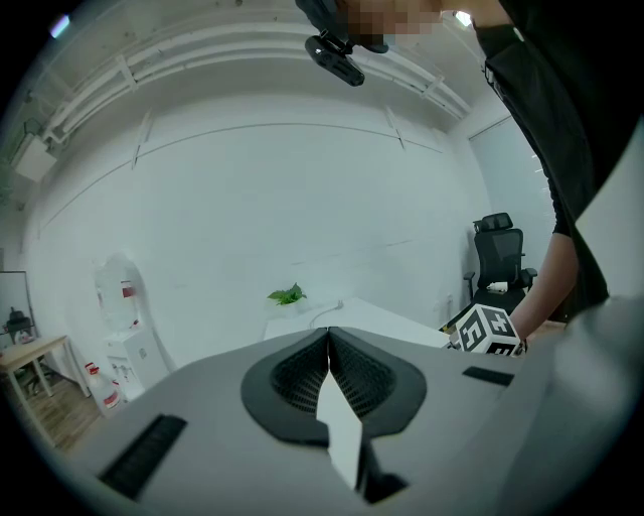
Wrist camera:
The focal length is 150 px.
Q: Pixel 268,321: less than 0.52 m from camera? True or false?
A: false
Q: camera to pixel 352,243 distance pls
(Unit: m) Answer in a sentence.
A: Relative to the camera, pixel 352,243 sits at a depth of 1.06 m.
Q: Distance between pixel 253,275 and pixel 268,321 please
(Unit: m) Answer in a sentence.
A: The estimated distance from pixel 268,321 to pixel 253,275 is 0.29 m.
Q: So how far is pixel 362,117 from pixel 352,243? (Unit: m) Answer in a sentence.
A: Between pixel 362,117 and pixel 352,243, the distance is 1.30 m.
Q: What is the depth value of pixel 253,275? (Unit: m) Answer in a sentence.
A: Measured from the camera, pixel 253,275 is 0.86 m away.
